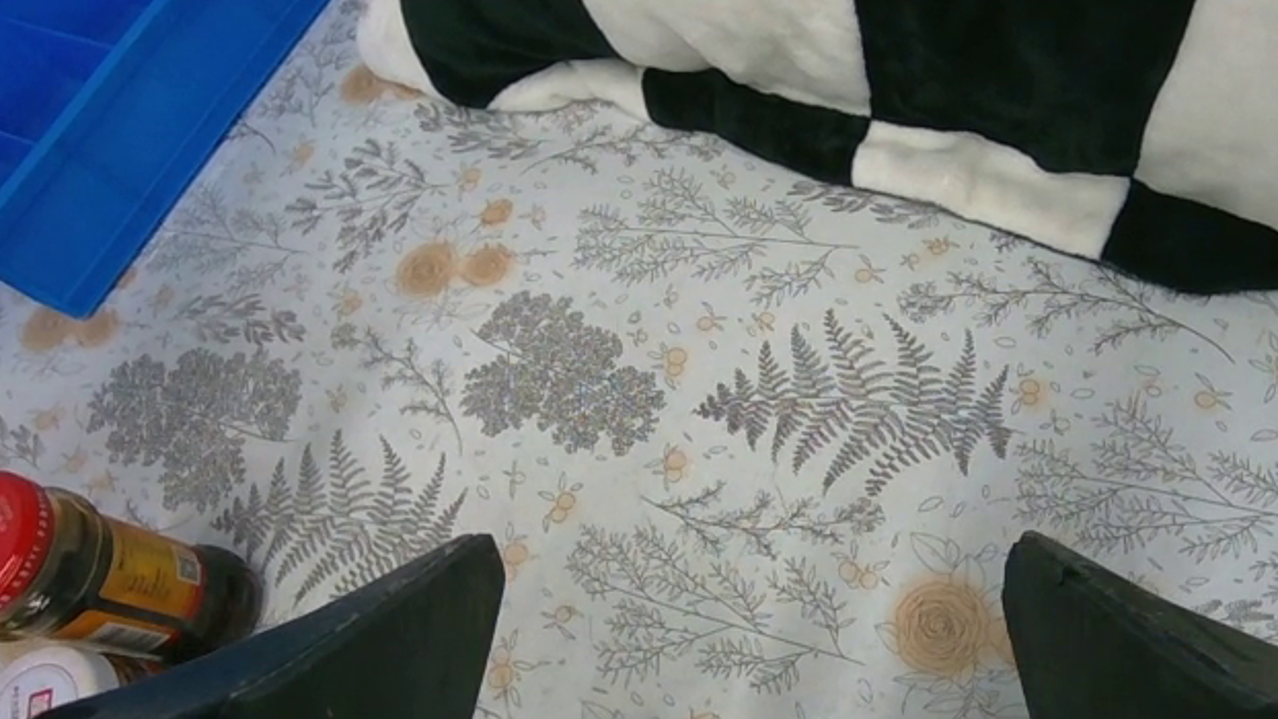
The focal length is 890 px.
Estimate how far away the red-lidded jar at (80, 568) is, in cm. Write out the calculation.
True size ≈ 5.9 cm
Edges: (67, 641), (93, 505)
Size in pixels = sqrt((93 - 67)^2 + (641 - 505)^2) = 138 px
Depth = focal length * true size / size in pixels = 890 * 5.9 / 138 = 38.1 cm
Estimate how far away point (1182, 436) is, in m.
0.405
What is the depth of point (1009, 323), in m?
0.445
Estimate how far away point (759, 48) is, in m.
0.452
